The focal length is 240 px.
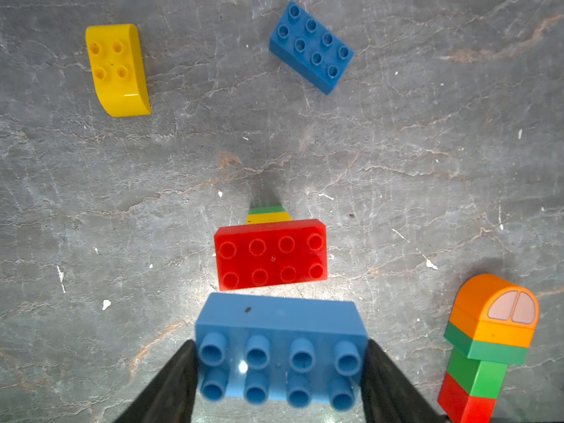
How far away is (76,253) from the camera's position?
213mm

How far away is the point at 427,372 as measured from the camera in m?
0.271

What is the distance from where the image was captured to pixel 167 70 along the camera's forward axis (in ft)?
0.660

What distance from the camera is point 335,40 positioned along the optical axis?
19.4 cm

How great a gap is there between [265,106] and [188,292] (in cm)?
18.1

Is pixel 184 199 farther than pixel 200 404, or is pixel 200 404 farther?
pixel 200 404

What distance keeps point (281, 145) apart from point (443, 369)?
30.1cm

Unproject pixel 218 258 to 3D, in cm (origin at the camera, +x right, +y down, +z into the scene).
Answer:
(-3.5, 2.4, 12.9)

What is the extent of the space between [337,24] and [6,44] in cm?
27.1

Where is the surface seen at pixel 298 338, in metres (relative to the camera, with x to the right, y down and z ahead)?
(0.006, 0.042, 0.084)

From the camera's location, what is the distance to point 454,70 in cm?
22.6

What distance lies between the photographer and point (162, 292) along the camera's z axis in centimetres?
22.7

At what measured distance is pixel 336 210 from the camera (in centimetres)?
23.3

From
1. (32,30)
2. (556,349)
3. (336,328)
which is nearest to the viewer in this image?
(336,328)

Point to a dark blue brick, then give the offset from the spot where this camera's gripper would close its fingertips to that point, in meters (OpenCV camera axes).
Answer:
(311,45), offset (0.024, -0.177, 0.098)

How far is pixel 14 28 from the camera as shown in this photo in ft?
0.609

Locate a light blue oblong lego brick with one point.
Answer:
[280, 351]

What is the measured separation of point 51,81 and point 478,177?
400mm

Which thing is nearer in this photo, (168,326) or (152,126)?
(152,126)
